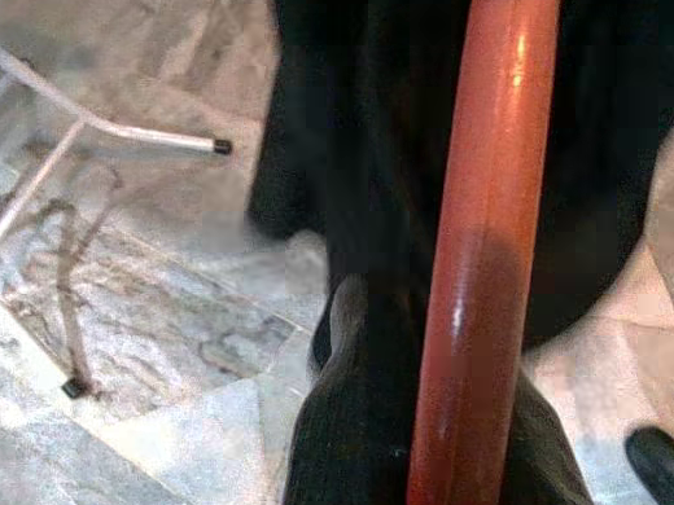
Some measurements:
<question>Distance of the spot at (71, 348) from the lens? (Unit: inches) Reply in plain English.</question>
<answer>Looks like 35 inches.</answer>
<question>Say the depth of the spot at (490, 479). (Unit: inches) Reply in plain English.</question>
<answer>Somewhere near 2 inches.</answer>
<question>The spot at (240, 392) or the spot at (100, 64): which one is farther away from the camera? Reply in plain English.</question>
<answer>The spot at (100, 64) lies farther out.</answer>
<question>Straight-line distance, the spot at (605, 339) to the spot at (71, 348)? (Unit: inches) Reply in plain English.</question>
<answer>The distance is about 32 inches.</answer>
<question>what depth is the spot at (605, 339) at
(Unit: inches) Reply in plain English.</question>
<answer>Its depth is about 28 inches.</answer>
